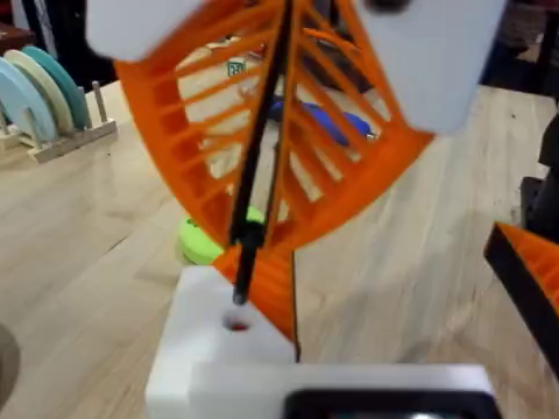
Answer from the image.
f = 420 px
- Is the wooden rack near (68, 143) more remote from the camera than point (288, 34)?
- Yes.
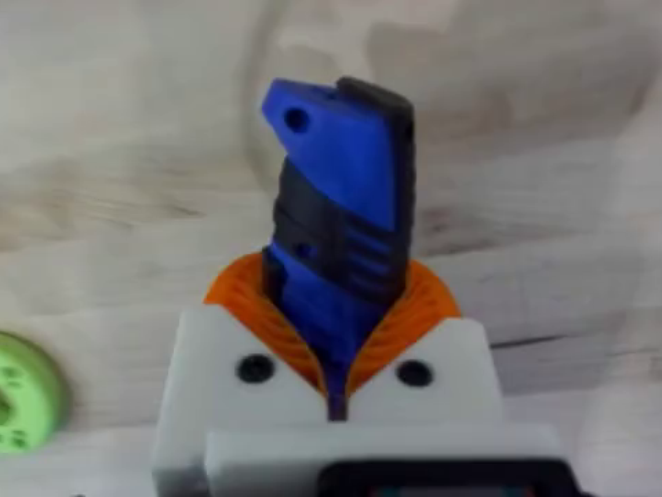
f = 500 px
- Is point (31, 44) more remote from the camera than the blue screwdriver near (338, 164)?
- Yes.
